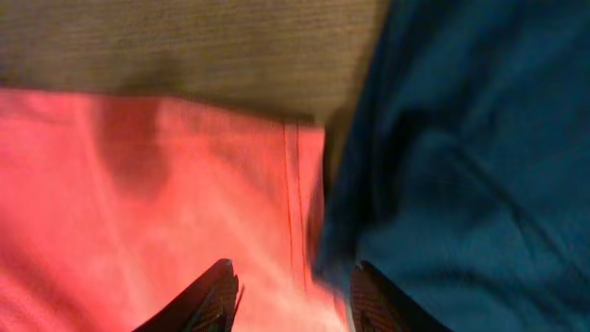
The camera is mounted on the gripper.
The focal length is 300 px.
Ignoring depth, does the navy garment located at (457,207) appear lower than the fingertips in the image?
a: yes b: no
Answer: b
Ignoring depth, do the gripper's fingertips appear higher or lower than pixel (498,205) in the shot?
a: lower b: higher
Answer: a
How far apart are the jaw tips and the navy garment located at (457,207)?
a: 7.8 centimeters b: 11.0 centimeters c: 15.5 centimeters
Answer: a
